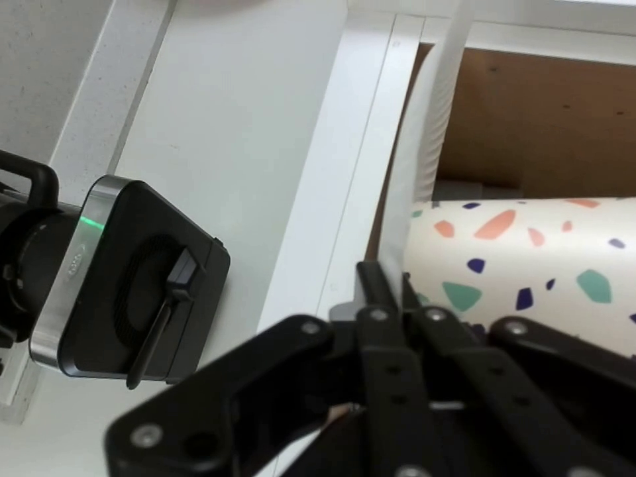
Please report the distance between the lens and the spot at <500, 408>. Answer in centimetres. 8.8 centimetres
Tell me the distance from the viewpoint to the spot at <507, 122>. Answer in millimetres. 370 millimetres
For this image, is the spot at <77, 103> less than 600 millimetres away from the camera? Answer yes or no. No
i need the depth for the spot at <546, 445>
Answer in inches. 3.0 inches
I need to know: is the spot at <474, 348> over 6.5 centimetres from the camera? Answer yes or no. Yes
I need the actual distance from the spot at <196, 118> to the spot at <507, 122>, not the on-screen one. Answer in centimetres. 50.4 centimetres
